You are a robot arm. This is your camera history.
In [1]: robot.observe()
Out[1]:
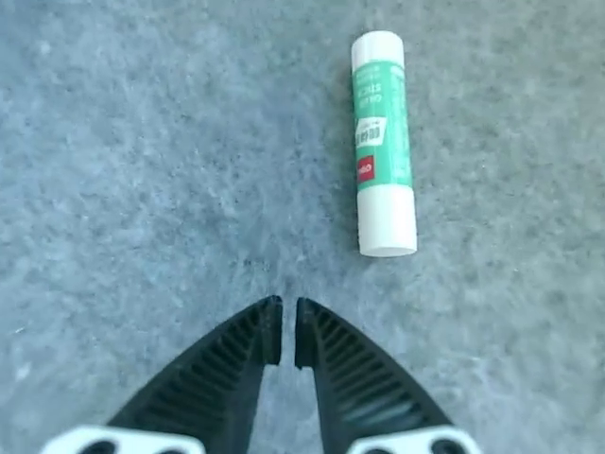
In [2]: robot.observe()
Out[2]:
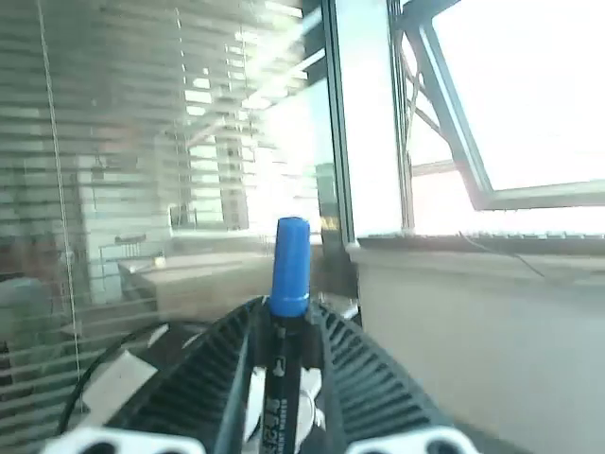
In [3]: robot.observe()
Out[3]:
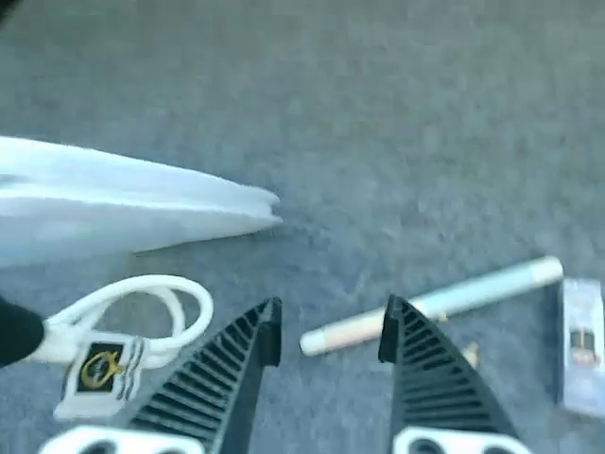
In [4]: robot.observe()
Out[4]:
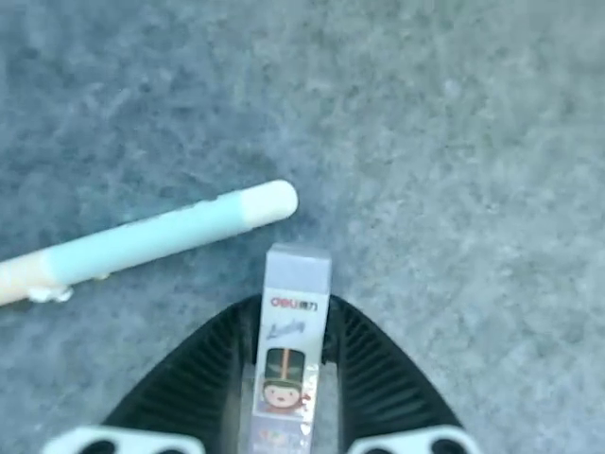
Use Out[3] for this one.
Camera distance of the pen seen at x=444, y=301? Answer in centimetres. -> approximately 22.5 cm
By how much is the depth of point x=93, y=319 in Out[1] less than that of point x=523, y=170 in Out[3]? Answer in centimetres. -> 11.1 cm
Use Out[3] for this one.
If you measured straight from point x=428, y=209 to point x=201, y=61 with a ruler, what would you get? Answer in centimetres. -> approximately 26.1 cm
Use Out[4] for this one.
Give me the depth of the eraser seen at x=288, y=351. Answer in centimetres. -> approximately 11.0 cm
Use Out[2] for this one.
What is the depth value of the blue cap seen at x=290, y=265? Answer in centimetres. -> approximately 12.0 cm
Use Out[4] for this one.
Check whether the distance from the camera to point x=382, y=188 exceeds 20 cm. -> no
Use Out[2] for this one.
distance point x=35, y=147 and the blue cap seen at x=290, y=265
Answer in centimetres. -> approximately 68.3 cm
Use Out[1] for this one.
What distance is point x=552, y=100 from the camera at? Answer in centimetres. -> approximately 18.3 cm
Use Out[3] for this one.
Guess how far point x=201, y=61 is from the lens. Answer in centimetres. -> approximately 39.4 cm
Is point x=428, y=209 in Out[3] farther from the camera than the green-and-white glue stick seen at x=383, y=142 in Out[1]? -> yes
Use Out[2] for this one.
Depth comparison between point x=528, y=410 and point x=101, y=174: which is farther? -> point x=101, y=174
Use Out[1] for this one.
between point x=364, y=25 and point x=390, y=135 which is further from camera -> point x=364, y=25
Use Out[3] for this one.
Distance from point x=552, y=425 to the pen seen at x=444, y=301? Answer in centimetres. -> approximately 7.2 cm
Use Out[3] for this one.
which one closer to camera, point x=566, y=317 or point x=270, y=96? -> point x=566, y=317
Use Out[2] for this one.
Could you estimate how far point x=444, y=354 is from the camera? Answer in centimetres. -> approximately 71.1 cm
